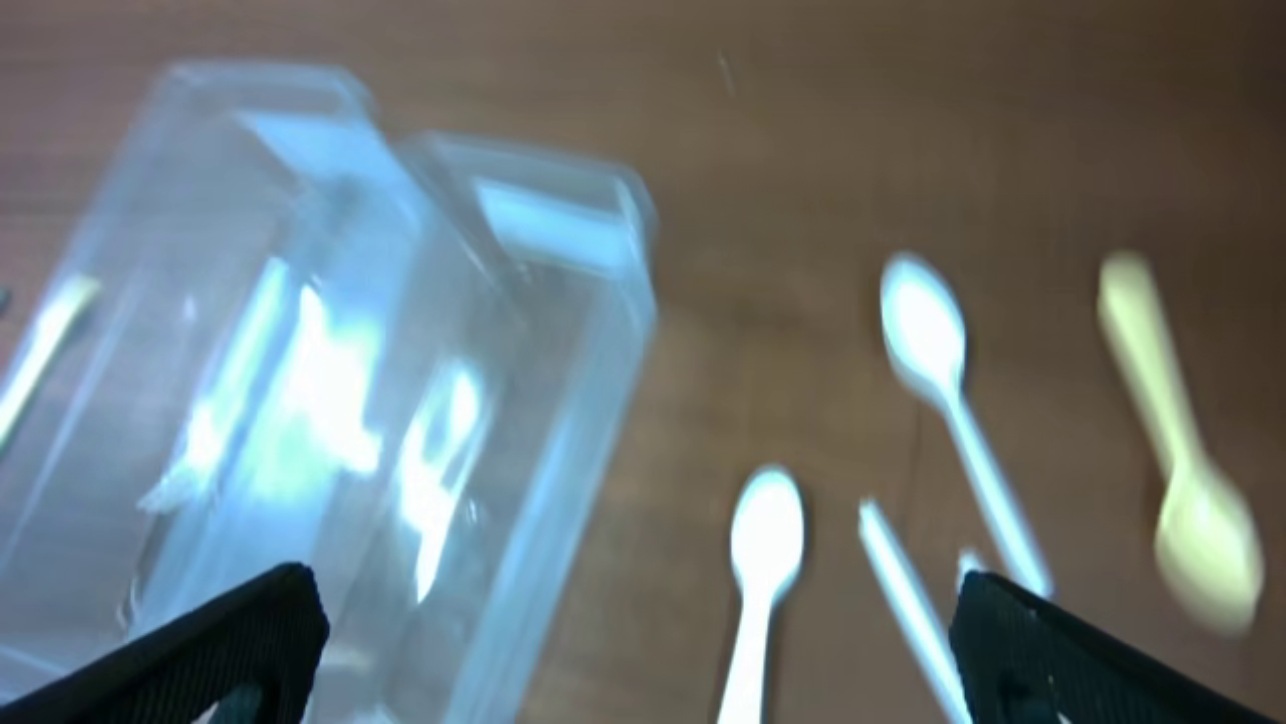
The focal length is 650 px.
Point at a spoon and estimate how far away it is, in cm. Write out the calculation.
Location: (917, 302)
Endpoints: (898, 256), (999, 551)
Size in pixels = √((999 - 898)² + (551 - 256)²) = 312 px
True size ≈ 15.8 cm
Distance from the camera = focal length · true size / size in pixels = 650 · 15.8 / 312 = 32.9 cm
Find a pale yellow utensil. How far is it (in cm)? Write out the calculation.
Location: (1208, 539)
Endpoints: (1134, 253), (1229, 634)
Size in pixels = √((1229 - 1134)² + (634 - 253)²) = 393 px
True size ≈ 18.2 cm
Distance from the camera = focal length · true size / size in pixels = 650 · 18.2 / 393 = 30.1 cm
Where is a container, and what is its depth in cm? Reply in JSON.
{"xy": [332, 391], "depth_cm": 39.0}
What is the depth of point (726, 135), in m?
0.405
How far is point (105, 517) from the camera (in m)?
0.389
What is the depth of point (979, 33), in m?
0.399
